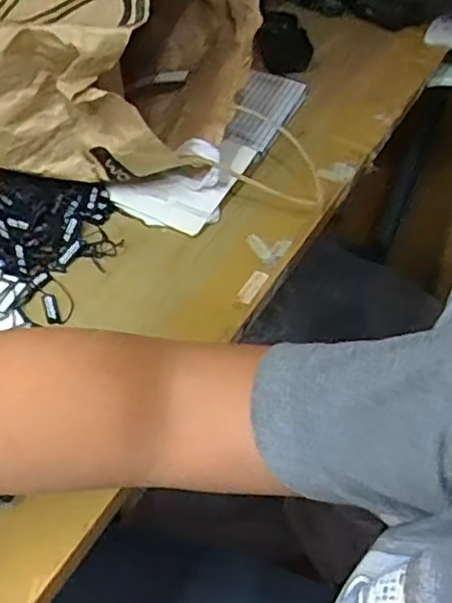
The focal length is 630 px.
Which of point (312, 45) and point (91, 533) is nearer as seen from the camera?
point (91, 533)

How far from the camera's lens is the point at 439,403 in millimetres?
242

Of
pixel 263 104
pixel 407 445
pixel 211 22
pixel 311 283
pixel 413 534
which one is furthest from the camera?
pixel 311 283

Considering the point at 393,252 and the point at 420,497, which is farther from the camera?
the point at 393,252

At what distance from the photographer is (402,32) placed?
82.9 centimetres

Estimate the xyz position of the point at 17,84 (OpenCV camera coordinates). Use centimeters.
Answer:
(-15.4, -15.9, 46.4)

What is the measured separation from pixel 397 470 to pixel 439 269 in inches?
45.55

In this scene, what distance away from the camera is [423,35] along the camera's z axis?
32.58 inches

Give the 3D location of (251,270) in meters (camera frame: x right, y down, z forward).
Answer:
(0.020, -0.024, 0.517)

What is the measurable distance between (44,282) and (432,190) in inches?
34.16

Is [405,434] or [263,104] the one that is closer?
[405,434]

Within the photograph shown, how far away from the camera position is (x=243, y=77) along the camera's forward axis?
583mm

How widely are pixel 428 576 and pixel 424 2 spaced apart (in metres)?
0.810

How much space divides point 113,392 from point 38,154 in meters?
0.313

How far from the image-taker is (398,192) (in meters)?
1.123

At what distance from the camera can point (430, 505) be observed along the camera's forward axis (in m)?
0.257

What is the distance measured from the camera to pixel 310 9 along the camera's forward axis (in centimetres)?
83.9

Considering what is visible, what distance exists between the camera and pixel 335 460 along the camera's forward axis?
0.251m

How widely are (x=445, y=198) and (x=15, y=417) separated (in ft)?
3.614

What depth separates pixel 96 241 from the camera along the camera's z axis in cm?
51.2

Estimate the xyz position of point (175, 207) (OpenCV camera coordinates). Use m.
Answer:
(-0.044, -0.079, 0.542)

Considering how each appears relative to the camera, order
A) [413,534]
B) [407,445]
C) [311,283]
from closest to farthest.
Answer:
1. [407,445]
2. [413,534]
3. [311,283]

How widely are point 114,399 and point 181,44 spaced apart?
48.9cm
